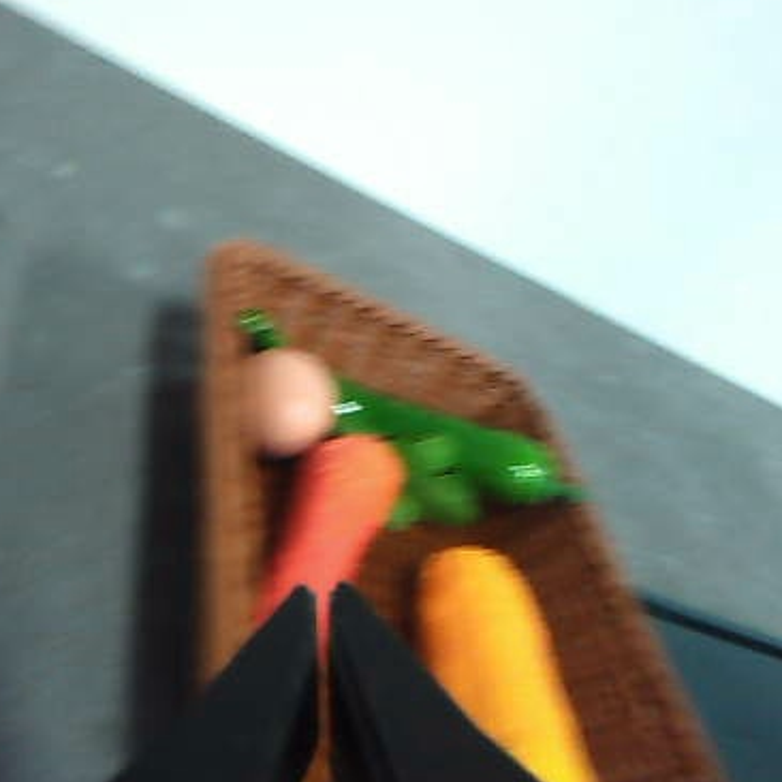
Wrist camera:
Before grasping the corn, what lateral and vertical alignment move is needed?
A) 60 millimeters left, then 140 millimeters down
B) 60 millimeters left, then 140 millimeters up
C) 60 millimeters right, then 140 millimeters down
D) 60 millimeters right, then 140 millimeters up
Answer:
C
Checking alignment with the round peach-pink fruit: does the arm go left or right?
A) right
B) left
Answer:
B
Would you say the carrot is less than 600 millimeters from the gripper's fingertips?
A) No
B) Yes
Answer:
B
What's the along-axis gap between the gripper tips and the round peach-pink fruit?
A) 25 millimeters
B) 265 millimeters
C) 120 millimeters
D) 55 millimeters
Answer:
B
